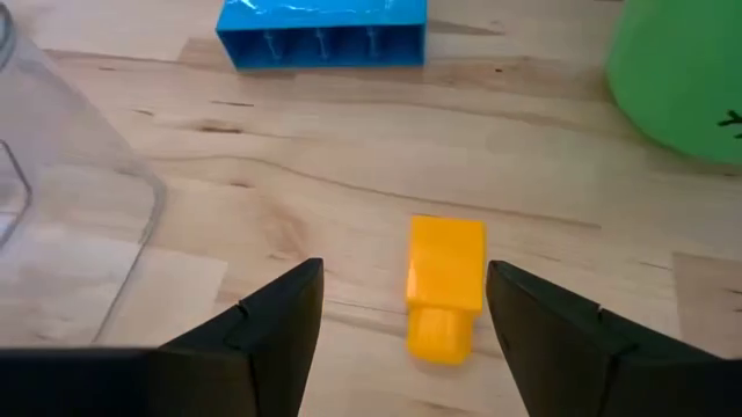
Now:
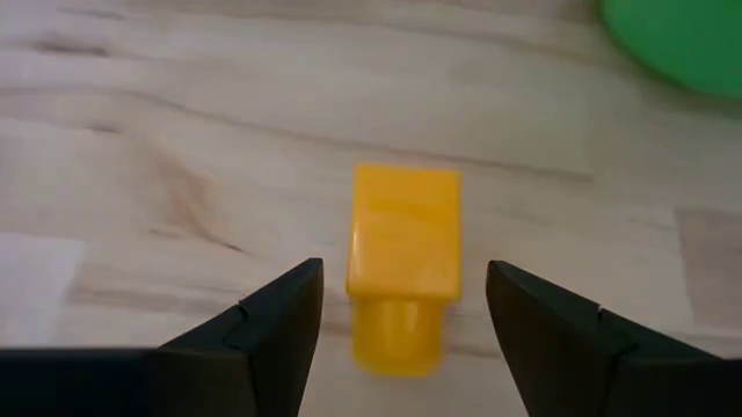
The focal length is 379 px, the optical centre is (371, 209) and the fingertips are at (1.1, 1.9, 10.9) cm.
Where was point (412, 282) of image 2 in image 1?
[449, 297]
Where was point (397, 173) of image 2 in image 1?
[442, 220]
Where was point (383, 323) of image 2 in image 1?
[430, 325]
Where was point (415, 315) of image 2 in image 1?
[452, 321]
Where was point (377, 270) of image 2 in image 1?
[425, 288]
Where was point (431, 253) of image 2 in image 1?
[464, 277]
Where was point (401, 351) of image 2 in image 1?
[443, 345]
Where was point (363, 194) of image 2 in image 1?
[415, 236]
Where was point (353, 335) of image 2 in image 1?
[408, 336]
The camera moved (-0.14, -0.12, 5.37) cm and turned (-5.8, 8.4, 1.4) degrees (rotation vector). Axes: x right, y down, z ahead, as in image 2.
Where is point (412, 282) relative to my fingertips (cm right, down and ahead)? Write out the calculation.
In image 1: (449, 297)
Lens distortion: small
With the camera's turn undone = (449, 297) rotated by (5.8, -8.4, -1.4) degrees = (393, 255)
Parallax in y = 255 − 282 = -27 px
Pixels from centre = 255 − 209 = 46 px
Depth = (focal length × move down − pixels from centre × move ahead) / parallax = (379 × (-0.12) − 46 × 5.37) / (-27) = (-45.48 − 247.02) / (-27) = -292.5 / (-27) = 10.8 cm
Right of the camera = (x − centre x) × depth / focal length = (412 − 371) × 10.8 / 379 = 1.2 cm
Down from the camera = (y − centre y) × depth / focal length = (282 − 209) × 10.8 / 379 = 2.1 cm
From the fingertips = (right, down, depth) − fingertips = (1.2, 2.1, 10.8) − (1.1, 1.9, 10.9) = (0.1, 0.2, -0.1) cm
Between the fingers? yes
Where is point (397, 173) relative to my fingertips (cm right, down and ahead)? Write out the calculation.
In image 1: (442, 220)
Lens distortion: small
With the camera's turn undone = (442, 220) rotated by (5.8, -8.4, -1.4) degrees = (385, 181)
Parallax in x = 385 − 397 = -12 px
Pixels from centre = 385 − 371 = 14 px
Depth = (focal length × move right − pixels from centre × move ahead) / parallax = (379 × (-0.14) − 14 × 5.37) / (-12) = (-53.06 − 75.18) / (-12) = -128.24 / (-12) = 10.7 cm
Right of the camera = (x − centre x) × depth / focal length = (397 − 371) × 10.7 / 379 = 0.7 cm
Down from the camera = (y − centre y) × depth / focal length = (173 − 209) × 10.7 / 379 = -1.0 cm
From the fingertips = (right, down, depth) − fingertips = (0.7, -1.0, 10.7) − (1.1, 1.9, 10.9) = (-0.4, -2.9, -0.2) cm
Between the fingers? no
